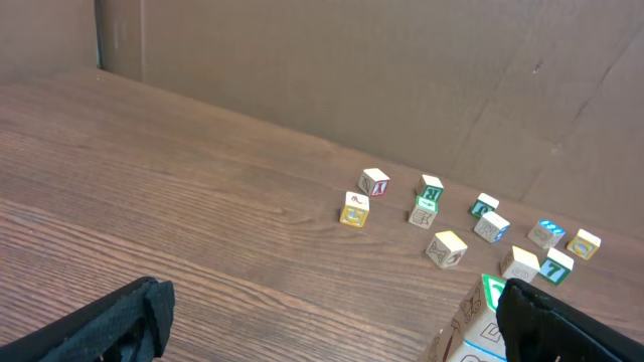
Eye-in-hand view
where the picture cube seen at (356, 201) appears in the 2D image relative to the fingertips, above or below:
above
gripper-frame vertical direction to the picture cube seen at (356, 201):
down
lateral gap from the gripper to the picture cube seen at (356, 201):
right 4 centimeters
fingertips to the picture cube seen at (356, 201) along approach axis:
28 centimeters
